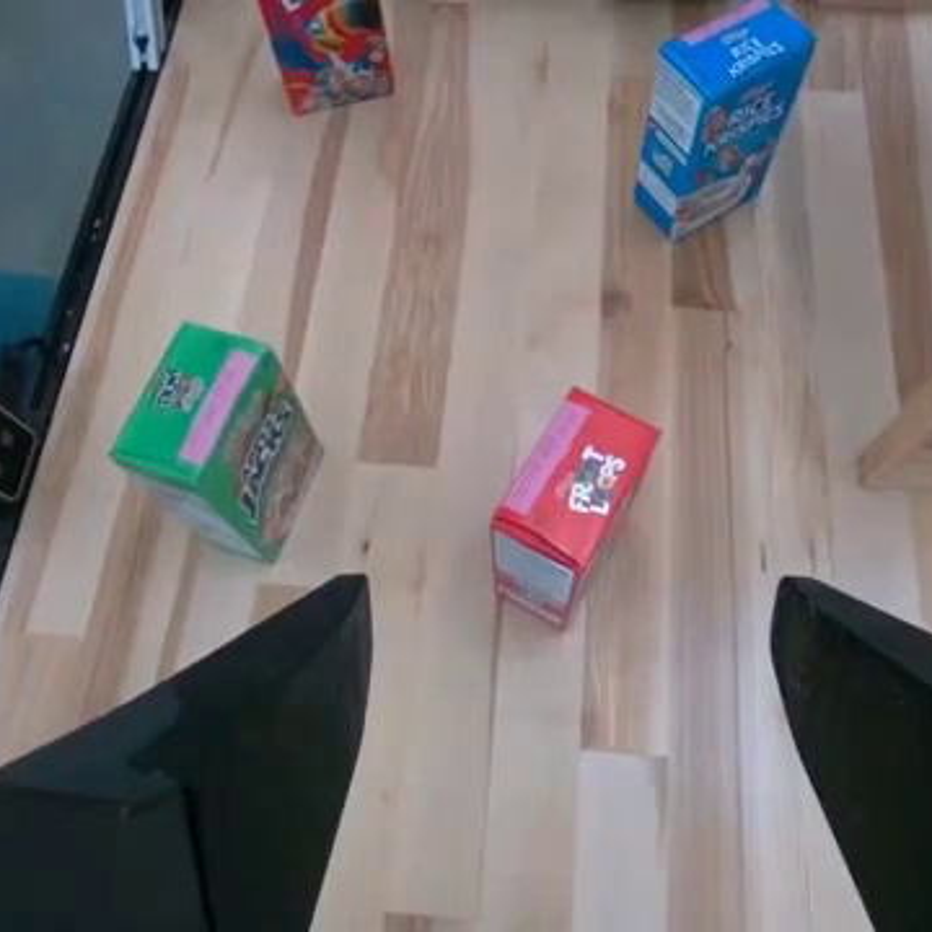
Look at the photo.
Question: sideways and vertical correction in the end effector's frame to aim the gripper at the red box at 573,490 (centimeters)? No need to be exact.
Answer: 2 to the right, then 7 down

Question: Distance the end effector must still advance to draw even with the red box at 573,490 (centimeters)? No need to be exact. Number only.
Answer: 22

